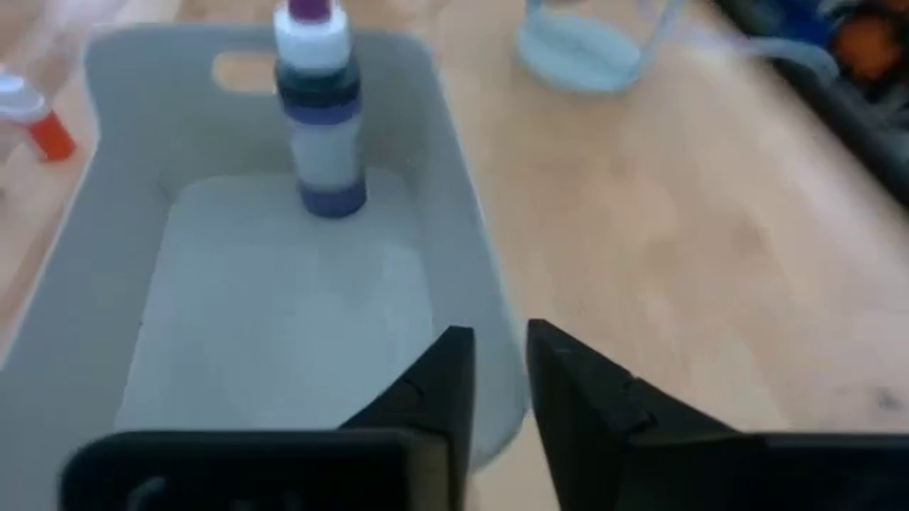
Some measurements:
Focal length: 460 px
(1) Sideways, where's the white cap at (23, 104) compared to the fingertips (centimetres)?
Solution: left 22.2
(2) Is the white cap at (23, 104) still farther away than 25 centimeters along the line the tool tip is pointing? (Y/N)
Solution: N
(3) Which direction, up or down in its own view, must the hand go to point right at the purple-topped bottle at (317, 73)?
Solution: up
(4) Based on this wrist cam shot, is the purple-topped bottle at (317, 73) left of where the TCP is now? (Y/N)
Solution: Y
